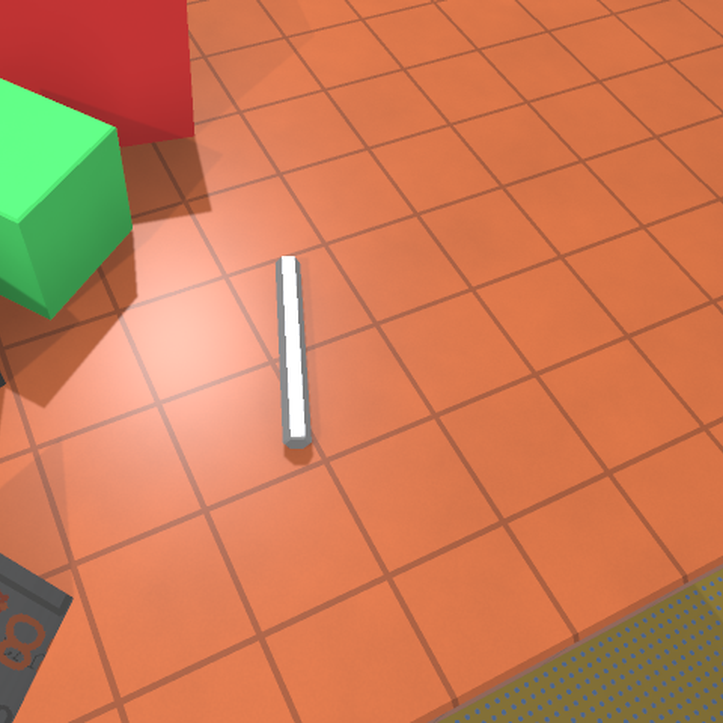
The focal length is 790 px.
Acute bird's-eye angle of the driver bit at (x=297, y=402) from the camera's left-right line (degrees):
85
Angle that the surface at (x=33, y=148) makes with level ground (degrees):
0
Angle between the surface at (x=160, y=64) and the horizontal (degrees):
90
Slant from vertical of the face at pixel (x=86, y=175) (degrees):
0
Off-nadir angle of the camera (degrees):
34
